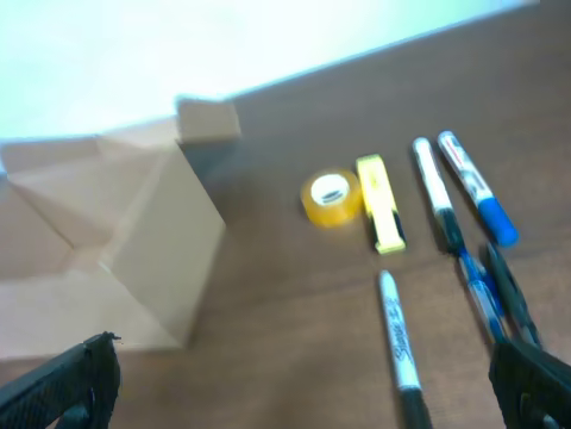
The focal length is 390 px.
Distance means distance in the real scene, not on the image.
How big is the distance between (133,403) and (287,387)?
11.6 cm

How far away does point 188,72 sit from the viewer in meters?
0.592

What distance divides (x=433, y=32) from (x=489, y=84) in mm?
185

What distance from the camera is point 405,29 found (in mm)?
559

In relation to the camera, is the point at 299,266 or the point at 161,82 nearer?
the point at 299,266

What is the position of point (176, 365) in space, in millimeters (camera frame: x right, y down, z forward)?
(-81, 113, 293)

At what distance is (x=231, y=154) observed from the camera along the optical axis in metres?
0.488

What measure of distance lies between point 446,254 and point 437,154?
0.123 m

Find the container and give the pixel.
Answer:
[99, 243]

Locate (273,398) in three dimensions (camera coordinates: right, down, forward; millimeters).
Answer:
(-8, 119, 251)

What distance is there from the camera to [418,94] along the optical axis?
1.477ft

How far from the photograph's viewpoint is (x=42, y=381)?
7.1 centimetres

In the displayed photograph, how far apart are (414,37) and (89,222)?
1.658 ft

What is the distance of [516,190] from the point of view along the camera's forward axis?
0.303 meters

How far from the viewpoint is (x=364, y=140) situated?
41.9 centimetres

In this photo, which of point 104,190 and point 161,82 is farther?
point 161,82

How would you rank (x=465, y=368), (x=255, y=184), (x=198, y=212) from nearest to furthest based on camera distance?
(x=465, y=368), (x=198, y=212), (x=255, y=184)

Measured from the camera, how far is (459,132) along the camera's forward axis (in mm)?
377
